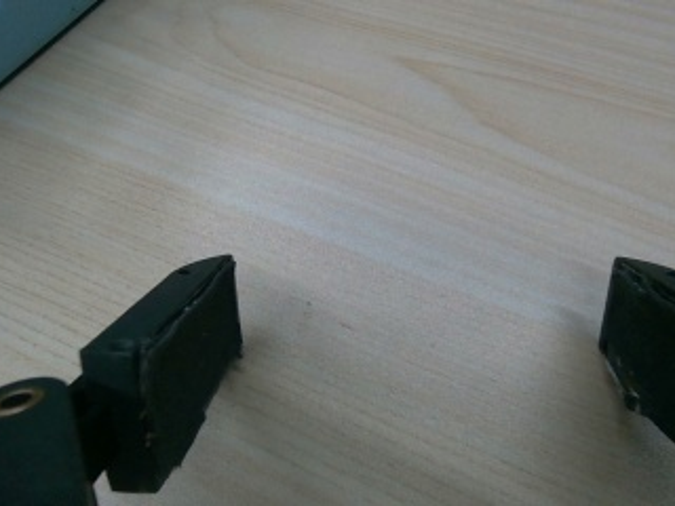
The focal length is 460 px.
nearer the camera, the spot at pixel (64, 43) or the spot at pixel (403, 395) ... spot at pixel (403, 395)
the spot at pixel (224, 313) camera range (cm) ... 9
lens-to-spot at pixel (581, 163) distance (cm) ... 15
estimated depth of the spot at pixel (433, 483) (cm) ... 11
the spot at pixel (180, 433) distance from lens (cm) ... 8
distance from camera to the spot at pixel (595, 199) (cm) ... 14
